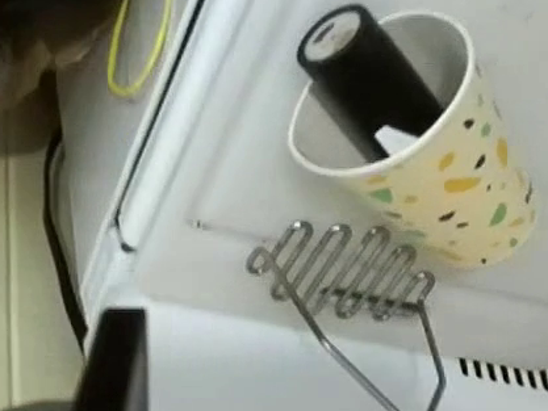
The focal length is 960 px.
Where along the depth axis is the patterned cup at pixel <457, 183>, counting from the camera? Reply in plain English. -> The distance between the lens and the patterned cup at pixel <457, 183> is 16.6 inches.
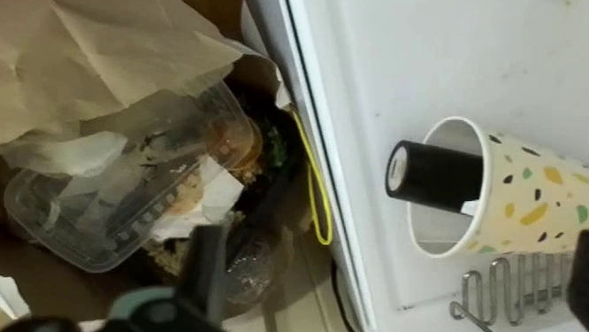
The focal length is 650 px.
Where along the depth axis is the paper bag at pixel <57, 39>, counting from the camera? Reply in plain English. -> The distance between the lens and the paper bag at pixel <57, 39> is 22.2 inches.
